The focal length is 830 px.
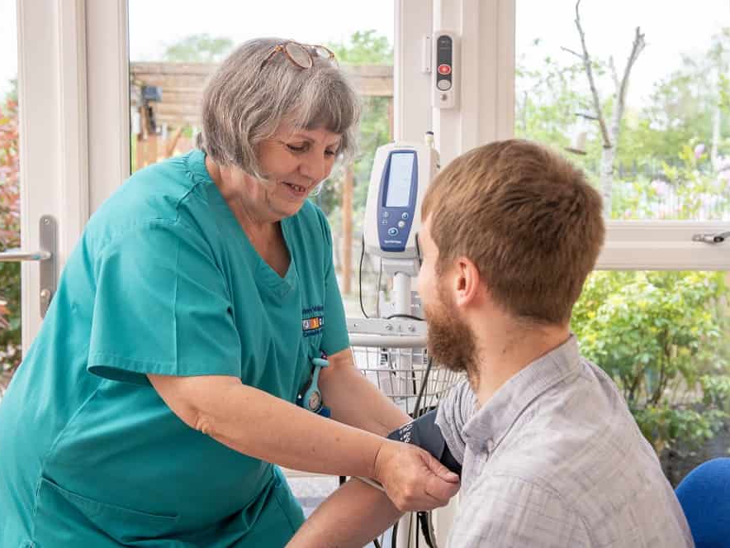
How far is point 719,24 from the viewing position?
8.56 feet

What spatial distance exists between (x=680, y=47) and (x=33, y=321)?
7.31 feet

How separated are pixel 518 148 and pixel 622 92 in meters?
1.84

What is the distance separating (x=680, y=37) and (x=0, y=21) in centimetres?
214

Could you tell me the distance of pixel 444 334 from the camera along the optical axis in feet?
3.43

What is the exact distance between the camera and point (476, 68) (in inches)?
100

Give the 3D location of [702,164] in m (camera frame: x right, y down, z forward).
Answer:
(1.10, -0.35, 2.67)

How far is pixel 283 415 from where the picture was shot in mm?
1155

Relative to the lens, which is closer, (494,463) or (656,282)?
(494,463)

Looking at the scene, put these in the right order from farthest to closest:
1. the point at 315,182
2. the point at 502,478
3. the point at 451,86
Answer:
the point at 451,86 > the point at 315,182 > the point at 502,478

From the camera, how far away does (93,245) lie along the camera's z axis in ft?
4.08

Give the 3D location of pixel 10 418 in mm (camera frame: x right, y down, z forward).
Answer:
(-574, 234, 1349)

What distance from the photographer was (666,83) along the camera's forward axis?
264 centimetres

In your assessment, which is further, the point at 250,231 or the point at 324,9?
the point at 324,9

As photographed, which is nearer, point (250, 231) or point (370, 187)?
point (250, 231)

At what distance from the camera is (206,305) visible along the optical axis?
1.16 metres

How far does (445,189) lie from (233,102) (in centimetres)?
43

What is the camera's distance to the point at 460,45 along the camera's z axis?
2.54 meters

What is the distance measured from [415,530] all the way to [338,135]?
1.11 metres

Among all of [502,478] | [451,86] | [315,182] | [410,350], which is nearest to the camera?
[502,478]

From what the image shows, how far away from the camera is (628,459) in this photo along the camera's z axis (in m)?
0.91

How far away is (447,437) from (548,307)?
304mm

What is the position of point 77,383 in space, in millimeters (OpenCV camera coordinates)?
(-438, 166, 1267)
